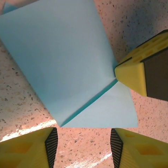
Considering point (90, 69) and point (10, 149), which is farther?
point (90, 69)

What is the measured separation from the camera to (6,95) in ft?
0.37

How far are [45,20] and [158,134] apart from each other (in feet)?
0.85

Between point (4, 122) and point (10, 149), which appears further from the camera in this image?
point (4, 122)

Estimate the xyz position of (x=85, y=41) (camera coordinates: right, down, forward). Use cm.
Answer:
(0.2, -4.4, 14.2)

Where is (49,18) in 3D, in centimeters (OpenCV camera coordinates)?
(-3.1, -5.8, 12.0)

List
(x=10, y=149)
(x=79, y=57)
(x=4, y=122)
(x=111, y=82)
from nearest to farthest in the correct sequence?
(x=10, y=149)
(x=4, y=122)
(x=79, y=57)
(x=111, y=82)

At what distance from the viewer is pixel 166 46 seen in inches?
4.46

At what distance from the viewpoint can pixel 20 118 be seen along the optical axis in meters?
0.12

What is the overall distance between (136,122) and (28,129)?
15.7 centimetres

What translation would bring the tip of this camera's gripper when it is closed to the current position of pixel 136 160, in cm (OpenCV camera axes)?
(2.1, -0.3, -3.8)

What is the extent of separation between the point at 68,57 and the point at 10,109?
70 mm

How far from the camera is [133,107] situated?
19.7cm

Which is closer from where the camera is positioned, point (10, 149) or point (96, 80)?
point (10, 149)

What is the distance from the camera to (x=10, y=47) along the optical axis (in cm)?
10.8

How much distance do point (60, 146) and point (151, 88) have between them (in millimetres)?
109

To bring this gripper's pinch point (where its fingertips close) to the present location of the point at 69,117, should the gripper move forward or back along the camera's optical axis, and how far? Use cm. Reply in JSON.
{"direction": "forward", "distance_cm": 5.1}

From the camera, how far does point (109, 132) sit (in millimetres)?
181

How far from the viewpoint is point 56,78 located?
13.1cm

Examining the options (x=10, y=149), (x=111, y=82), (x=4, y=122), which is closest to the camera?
(x=10, y=149)

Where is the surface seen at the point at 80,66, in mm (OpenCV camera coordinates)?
(-3, -18, 143)

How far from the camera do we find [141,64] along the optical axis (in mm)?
118

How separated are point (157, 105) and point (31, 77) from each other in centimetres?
21.1

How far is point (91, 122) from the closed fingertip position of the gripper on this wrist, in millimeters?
69

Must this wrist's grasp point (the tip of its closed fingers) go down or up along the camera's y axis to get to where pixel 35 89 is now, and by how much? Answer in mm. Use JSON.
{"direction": "up", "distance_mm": 30}

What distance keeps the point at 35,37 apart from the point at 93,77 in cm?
7.2

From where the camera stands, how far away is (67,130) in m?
0.15
